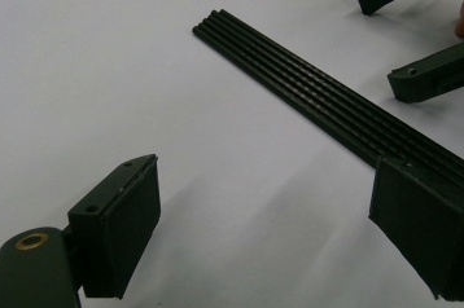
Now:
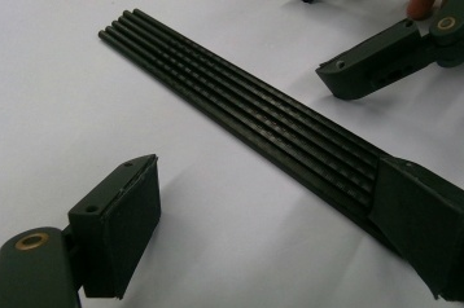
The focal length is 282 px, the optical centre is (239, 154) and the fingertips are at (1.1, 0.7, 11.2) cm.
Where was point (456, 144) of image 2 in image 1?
out of view
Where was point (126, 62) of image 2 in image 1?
[218, 56]
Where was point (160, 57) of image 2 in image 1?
[248, 53]
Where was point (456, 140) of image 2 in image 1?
out of view
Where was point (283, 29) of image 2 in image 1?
[348, 36]
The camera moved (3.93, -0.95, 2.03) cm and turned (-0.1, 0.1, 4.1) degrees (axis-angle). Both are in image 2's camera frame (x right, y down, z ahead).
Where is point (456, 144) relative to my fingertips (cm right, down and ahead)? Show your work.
Match in image 1: out of view, so can't triangulate
Depth ≈ 12.8 cm
Right of the camera ≈ 10.0 cm
Down from the camera ≈ -0.5 cm
From the fingertips = (right, down, depth) - fingertips = (10.0, -0.5, 12.8) - (1.1, 0.7, 11.2) = (8.9, -1.2, 1.6) cm
Between the fingers? no
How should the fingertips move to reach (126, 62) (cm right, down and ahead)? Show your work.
Match in image 1: (218, 56)
Lens distortion: small
Without the rotation = (218, 56) rotated by (0.1, -0.1, -4.1) degrees = (211, 57)
Disparity in x = 211 - 126 = 85 px
Pixels from centre = 211 - 239 = -28 px
Depth = (focal length · move right - pixels from centre · move ahead) / disparity = (282 · 3.93 - (-28) · 2.03) / 85 = (1108.26 - (-56.84)) / 85 = 1165.1 / 85 = 13.7 cm
Right of the camera = (x - centre x) · depth / focal length = (126 - 239) · 13.7 / 282 = -5.5 cm
Down from the camera = (y - centre y) · depth / focal length = (62 - 154) · 13.7 / 282 = -4.5 cm
From the fingertips = (right, down, depth) - fingertips = (-5.5, -4.5, 13.7) - (1.1, 0.7, 11.2) = (-6.6, -5.2, 2.5) cm
Between the fingers? no
